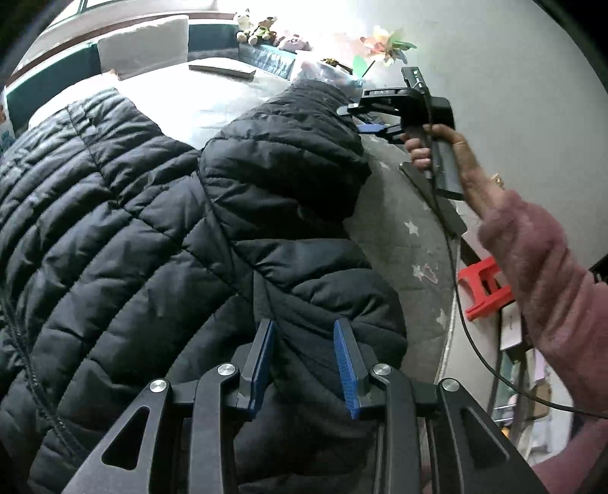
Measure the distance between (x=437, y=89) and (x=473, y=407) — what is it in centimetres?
163.8

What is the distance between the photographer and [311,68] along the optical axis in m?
1.10

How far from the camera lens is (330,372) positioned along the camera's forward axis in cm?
12.7

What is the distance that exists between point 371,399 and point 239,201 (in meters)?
0.14

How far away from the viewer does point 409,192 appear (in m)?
0.38

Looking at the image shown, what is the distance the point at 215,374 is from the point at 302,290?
0.274 ft

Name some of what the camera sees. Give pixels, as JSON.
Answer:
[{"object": "fuzzy pink sleeve", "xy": [540, 274]}, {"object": "bed", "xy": [399, 213]}]

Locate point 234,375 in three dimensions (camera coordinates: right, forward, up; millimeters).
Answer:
(-25, 72, -40)

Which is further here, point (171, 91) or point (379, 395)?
point (171, 91)

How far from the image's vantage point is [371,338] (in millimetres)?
137

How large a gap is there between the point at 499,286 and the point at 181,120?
7.923ft

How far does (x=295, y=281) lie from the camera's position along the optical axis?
0.488 ft

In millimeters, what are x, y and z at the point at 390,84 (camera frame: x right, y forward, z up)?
(551, 1135, 1141)

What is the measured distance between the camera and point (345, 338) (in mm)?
99

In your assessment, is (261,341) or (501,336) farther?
(501,336)

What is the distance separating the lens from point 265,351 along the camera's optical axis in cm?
9.1

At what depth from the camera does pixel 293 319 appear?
141 millimetres

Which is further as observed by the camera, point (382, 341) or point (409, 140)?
point (409, 140)
